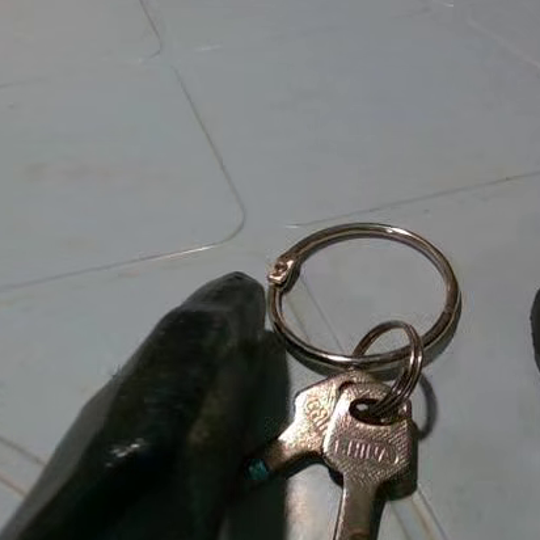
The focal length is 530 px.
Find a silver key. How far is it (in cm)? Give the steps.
Pixel: (298, 443)
Edges: (266, 481), (349, 371)
Size in the image = √((349 - 266)² + (481 - 371)²) = 138 px
Real size ≈ 2.4 cm
Distance from the camera = focal length · real size / size in the image = 530 · 2.4 / 138 = 9.2 cm
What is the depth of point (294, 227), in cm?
13.0
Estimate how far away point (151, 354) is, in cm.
7.2
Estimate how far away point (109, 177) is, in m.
0.15
